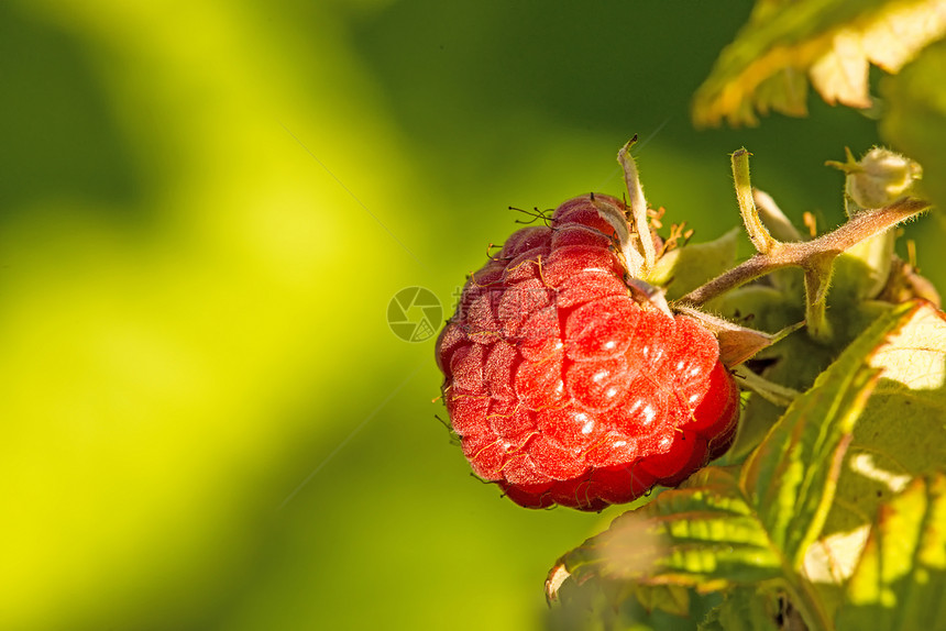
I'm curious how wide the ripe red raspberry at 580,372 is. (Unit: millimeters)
20 millimeters.

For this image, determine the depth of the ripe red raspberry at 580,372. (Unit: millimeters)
71 millimeters.

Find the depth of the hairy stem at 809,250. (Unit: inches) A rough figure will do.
3 inches.

